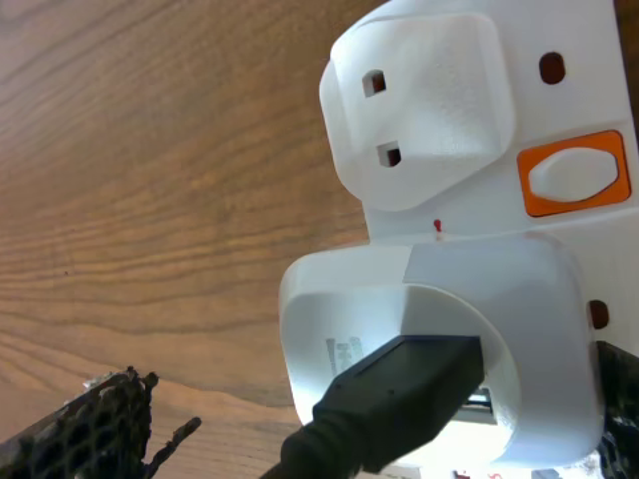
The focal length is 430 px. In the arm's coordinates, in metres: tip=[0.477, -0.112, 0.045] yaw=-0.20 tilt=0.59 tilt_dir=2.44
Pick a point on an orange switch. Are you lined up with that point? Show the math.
Orange switch: at (575, 176)
Where the gripper would land: (436, 319)
Error right in the image ~ 0.038 m
Error up in the image ~ 0.048 m
Image right, in the arm's axes = (cos(yaw), sin(yaw)) = (cos(-0.20), sin(-0.20)) = (0.980, -0.199)
Image up, in the arm's axes = (-sin(yaw), cos(yaw)) = (0.199, 0.980)
Move = error right * image right + error up * image up = 0.038 * (0.980, -0.199) + 0.048 * (0.199, 0.980) = (0.047, 0.039) m
Goal = tip + move = (0.477, -0.112) + (0.047, 0.039) = (0.524, -0.073) m
Distance to move = sqrt(0.047**2 + 0.039**2) = 0.061 m
Lined up (within 0.02 m)? 0.061 >= 0.02, so no
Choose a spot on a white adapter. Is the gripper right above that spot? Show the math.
White adapter: at (431, 326)
Where the gripper would land: (436, 319)
Error right in the image ~ 0.019 m
Error up in the image ~ 0.020 m
Image right, in the arm's axes = (cos(yaw), sin(yaw)) = (cos(-0.20), sin(-0.20)) = (0.980, -0.199)
Image up, in the arm's axes = (-sin(yaw), cos(yaw)) = (0.199, 0.980)
Move = error right * image right + error up * image up = 0.019 * (0.980, -0.199) + 0.020 * (0.199, 0.980) = (0.023, 0.016) m
Goal = tip + move = (0.477, -0.112) + (0.023, 0.016) = (0.500, -0.096) m
Distance to move = sqrt(0.023**2 + 0.016**2) = 0.028 m
Lined up (within 0.02 m)? 0.028 >= 0.02, so no
